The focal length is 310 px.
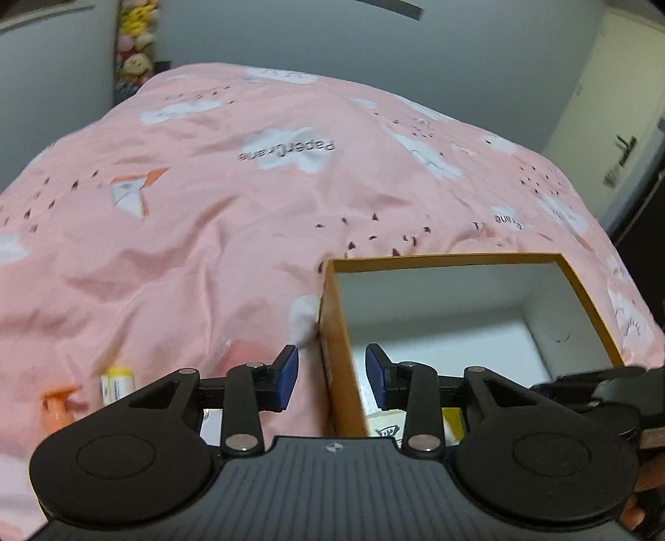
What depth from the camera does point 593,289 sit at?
0.341m

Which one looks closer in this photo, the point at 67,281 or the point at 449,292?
the point at 67,281

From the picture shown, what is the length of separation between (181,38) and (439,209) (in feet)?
6.223

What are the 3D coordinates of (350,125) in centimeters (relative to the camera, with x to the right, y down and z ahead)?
(3.2, -29.3, 54.7)

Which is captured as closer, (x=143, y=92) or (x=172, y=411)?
(x=172, y=411)

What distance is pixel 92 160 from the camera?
0.371 metres

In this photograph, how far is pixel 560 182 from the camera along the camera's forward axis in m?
0.873

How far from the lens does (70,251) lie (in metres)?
0.219

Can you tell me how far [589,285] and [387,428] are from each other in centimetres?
36.9

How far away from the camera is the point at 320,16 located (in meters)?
1.326

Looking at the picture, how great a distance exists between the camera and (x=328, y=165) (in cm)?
50.2

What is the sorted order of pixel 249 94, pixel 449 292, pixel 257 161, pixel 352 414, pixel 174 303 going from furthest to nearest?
pixel 249 94 > pixel 257 161 > pixel 449 292 > pixel 174 303 > pixel 352 414

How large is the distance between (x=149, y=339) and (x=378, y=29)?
1983mm

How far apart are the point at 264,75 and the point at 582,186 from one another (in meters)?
2.188

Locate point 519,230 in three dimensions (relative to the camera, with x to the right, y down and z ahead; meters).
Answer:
(0.413, -0.105, 0.597)

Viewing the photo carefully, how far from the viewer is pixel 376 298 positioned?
299mm

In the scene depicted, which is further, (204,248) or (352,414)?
(204,248)

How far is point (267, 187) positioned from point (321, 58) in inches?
63.34

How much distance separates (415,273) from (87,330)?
29.7 cm

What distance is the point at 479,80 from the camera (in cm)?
163.6

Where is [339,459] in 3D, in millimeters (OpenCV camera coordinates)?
(1, 38, 57)

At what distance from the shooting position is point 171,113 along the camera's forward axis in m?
0.521

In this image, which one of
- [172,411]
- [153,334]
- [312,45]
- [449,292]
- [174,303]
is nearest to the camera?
[172,411]
